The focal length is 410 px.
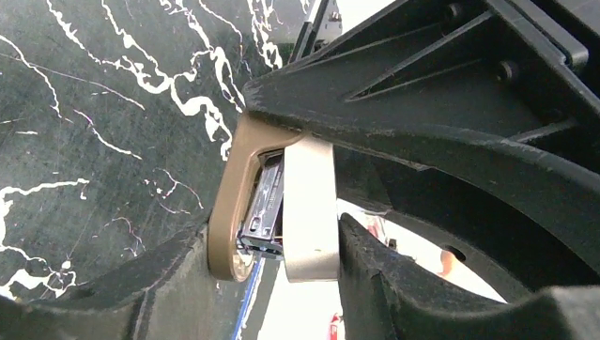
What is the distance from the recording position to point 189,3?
0.863 ft

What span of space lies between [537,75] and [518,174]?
27 millimetres

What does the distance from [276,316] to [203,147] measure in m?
0.260

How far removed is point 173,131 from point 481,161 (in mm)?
209

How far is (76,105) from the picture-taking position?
194 mm

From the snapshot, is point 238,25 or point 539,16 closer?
point 539,16

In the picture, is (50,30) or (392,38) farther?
(50,30)

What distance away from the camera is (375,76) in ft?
0.424

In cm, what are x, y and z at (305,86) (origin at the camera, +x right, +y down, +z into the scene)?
(0.2, -2.7, 13.2)

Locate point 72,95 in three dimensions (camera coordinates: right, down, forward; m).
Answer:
(-0.110, -0.036, 0.191)

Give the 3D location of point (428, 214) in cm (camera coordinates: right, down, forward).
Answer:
(4.3, 1.5, 14.0)

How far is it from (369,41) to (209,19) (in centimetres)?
18.5

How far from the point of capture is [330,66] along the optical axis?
13.6 centimetres

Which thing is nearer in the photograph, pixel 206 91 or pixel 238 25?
pixel 206 91

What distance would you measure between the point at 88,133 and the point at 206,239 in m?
0.129

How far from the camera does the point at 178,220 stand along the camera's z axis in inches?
11.11

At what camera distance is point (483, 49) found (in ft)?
0.393

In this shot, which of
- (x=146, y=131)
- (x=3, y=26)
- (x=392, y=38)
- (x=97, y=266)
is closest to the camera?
(x=392, y=38)

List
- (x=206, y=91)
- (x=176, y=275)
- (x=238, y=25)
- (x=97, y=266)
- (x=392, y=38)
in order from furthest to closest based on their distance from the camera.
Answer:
(x=238, y=25) → (x=206, y=91) → (x=97, y=266) → (x=392, y=38) → (x=176, y=275)

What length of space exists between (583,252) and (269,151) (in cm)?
8.6

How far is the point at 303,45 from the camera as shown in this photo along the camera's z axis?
1.452 feet

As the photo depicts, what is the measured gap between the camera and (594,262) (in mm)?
91

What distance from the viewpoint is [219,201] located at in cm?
12.3
